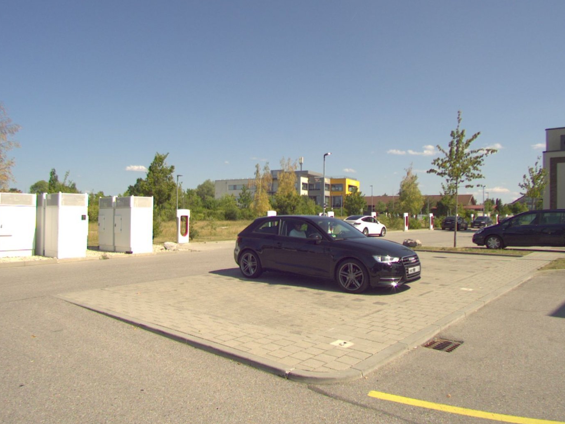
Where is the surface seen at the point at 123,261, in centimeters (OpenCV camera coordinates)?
(-570, 170, 1445)

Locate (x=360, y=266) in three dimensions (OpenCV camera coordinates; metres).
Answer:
(1.42, 0.97, 7.66)

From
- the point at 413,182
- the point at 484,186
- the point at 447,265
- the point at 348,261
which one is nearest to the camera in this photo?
the point at 348,261

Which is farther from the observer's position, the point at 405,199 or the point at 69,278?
the point at 405,199

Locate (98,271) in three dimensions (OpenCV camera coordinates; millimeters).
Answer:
(-5072, 1591, 11064)

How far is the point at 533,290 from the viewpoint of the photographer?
8320 mm

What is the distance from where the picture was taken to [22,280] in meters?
9.09

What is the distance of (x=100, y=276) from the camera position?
973 cm

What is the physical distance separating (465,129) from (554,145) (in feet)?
97.4

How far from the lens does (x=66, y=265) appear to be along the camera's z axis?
13.1 metres

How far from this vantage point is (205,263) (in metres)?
12.9

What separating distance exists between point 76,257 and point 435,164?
14598 mm

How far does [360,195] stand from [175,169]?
39071mm

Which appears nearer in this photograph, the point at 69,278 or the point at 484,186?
the point at 69,278

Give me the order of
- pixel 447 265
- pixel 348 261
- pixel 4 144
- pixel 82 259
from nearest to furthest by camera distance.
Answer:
pixel 348 261 < pixel 447 265 < pixel 82 259 < pixel 4 144

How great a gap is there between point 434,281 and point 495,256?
23.5ft

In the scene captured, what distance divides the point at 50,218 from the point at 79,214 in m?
1.05

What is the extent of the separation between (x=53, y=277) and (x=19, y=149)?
25476 millimetres

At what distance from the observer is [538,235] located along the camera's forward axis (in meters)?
16.4

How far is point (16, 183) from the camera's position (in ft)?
100

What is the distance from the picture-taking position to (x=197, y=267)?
11784mm

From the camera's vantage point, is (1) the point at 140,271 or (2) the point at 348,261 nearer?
(2) the point at 348,261

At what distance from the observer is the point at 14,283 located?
344 inches
